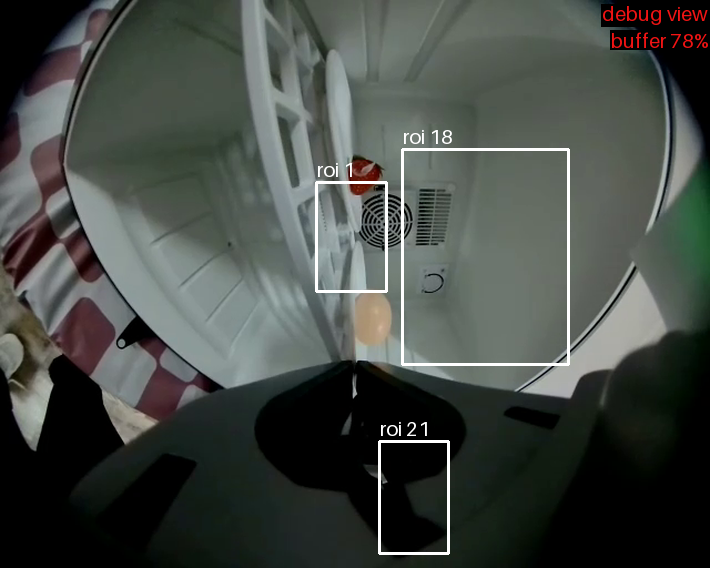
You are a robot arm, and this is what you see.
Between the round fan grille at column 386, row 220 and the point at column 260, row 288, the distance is 0.268 metres.
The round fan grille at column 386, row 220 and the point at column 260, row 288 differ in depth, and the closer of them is the round fan grille at column 386, row 220.
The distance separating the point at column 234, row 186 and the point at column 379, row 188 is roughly 0.218 metres.
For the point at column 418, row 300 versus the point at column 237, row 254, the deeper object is the point at column 418, row 300.
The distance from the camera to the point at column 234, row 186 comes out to 0.204 metres.
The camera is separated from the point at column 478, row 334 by 0.204 metres.
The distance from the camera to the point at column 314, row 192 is 0.081 metres.
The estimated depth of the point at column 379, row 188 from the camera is 0.198 metres.
